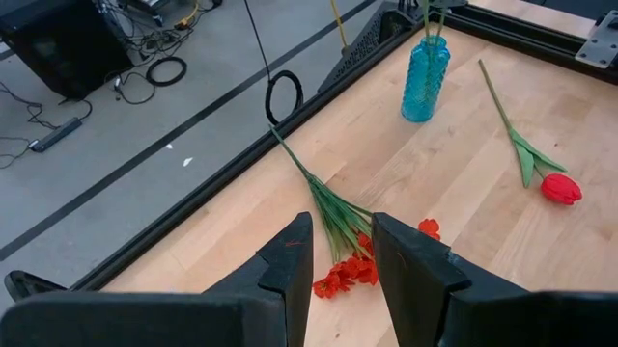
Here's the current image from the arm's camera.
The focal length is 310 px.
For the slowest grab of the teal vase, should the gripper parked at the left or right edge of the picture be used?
left
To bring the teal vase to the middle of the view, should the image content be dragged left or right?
left
